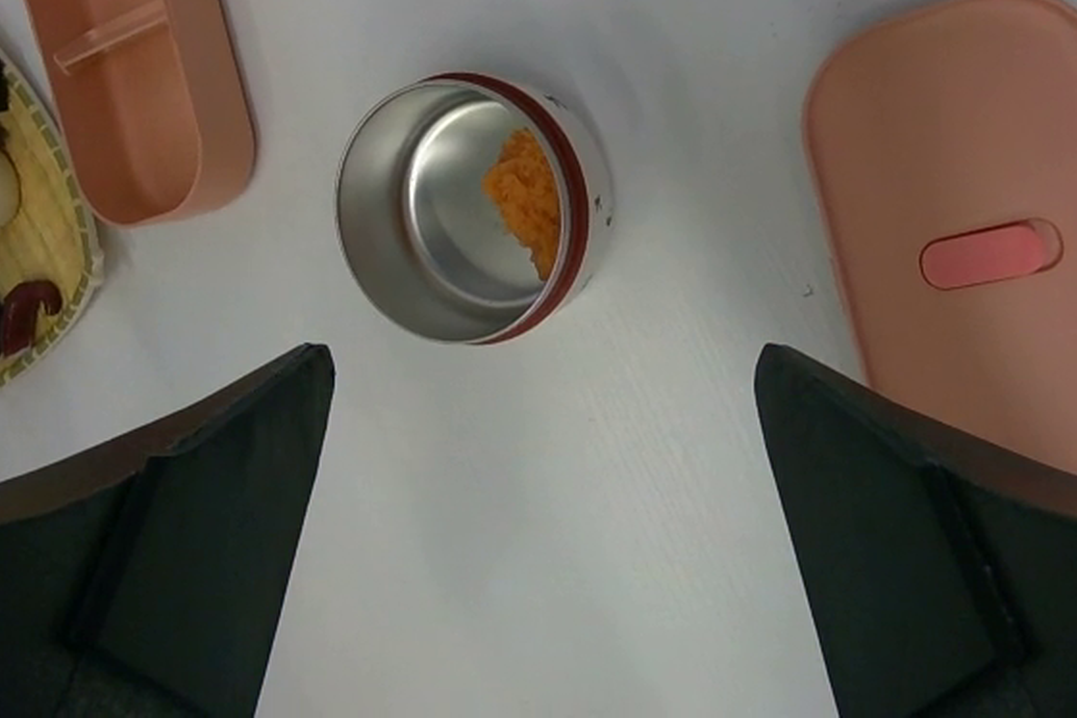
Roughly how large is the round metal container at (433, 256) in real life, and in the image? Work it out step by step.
True span ≈ 12.1 cm
Opposite edges: (337, 207), (612, 207)
Apparent span = 612 − 337 = 275 px
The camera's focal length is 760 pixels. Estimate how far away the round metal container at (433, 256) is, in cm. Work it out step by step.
Distance from the camera = focal length × true span ÷ apparent span = 760 × 12.1 ÷ 275 = 33.4 cm
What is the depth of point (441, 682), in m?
0.42
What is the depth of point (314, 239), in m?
0.41
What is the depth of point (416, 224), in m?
0.37
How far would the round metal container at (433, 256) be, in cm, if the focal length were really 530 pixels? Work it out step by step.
Distance from the camera = focal length × true span ÷ apparent span = 530 × 12.1 ÷ 275 = 23.3 cm
